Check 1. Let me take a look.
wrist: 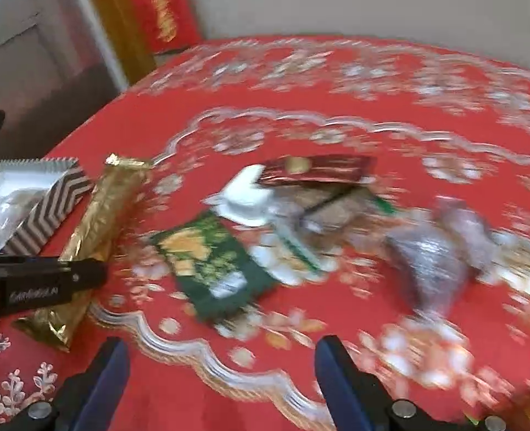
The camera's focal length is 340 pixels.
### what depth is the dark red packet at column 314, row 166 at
The depth is 23 centimeters.

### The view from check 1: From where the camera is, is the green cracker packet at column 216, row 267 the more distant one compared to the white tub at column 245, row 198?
no

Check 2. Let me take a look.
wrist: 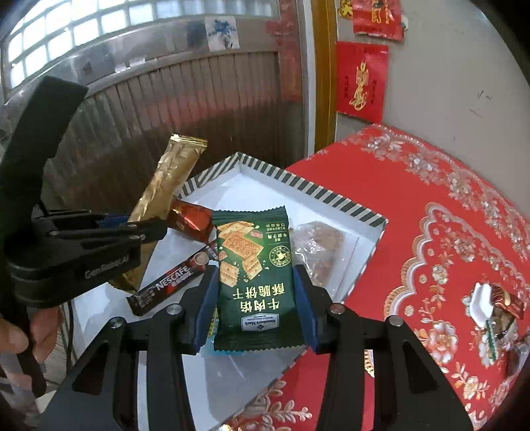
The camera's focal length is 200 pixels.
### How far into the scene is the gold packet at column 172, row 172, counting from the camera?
I'd estimate 19 centimeters.

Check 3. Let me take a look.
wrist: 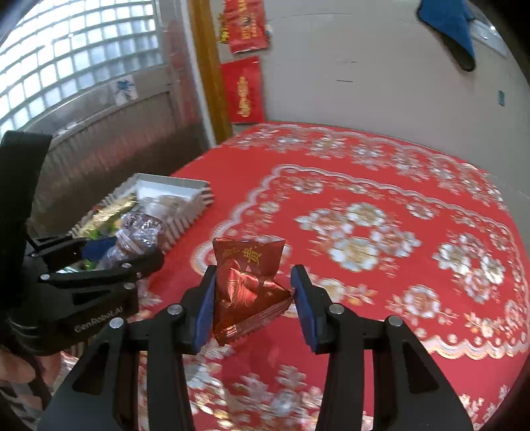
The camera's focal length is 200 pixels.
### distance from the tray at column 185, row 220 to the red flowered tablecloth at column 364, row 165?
It comes to 36 centimeters.

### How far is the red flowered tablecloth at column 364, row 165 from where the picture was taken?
Around 37 centimeters.

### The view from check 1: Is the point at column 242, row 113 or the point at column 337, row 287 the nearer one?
The point at column 337, row 287, it seems.

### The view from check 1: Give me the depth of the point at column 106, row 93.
The depth is 73 centimeters.

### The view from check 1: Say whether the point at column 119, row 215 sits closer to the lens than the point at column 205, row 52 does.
yes

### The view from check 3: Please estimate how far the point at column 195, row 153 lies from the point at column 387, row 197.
About 69 centimeters.

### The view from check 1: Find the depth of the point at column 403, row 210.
About 23 centimeters from the camera.

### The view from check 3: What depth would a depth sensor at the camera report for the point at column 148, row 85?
I'd say 48 centimeters.

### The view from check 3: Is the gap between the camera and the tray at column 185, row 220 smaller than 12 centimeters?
no

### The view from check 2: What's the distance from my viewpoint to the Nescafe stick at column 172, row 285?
Around 18 centimeters.

